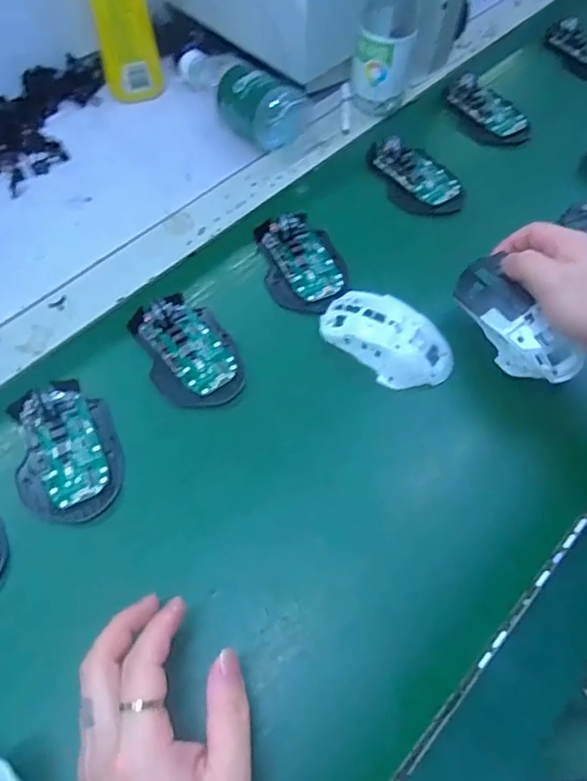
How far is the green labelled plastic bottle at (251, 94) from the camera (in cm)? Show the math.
Edge pixels: (177, 65), (302, 132)
True size ~ 15.3 cm
Size in pixels = sqrt((302 - 177)**2 + (132 - 65)**2) = 142 px
Focal length ~ 570 px
Distance = focal length * true size / size in pixels = 570 * 15.3 / 142 = 61.4 cm
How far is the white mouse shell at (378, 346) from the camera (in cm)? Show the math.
Edge pixels: (338, 298), (444, 382)
True size ~ 11.4 cm
Size in pixels = sqrt((444 - 338)**2 + (382 - 298)**2) = 135 px
Distance = focal length * true size / size in pixels = 570 * 11.4 / 135 = 48.1 cm
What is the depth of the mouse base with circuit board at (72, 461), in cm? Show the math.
Edge pixels: (69, 379), (68, 525)
True size ~ 11.1 cm
Size in pixels = sqrt((69 - 68)**2 + (525 - 379)**2) = 146 px
Distance = focal length * true size / size in pixels = 570 * 11.1 / 146 = 43.3 cm
